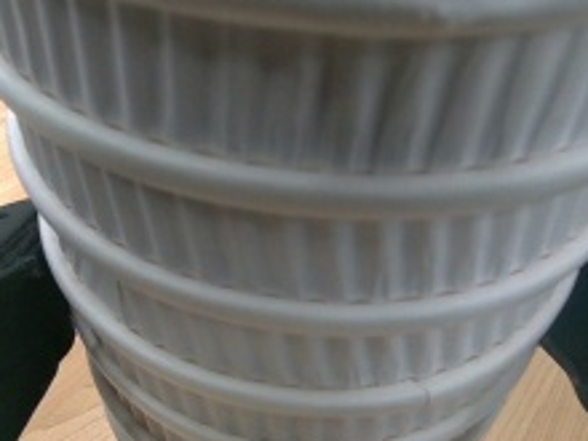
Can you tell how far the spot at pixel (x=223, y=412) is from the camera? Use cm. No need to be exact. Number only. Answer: 6
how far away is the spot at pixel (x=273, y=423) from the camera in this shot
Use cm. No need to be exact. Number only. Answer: 6
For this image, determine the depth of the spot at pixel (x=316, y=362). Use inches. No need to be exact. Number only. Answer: 2
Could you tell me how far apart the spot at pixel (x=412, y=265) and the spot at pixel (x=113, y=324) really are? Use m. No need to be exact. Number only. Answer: 0.03
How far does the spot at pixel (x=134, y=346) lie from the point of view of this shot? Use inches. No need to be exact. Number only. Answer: 2
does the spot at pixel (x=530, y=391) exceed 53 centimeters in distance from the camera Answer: No
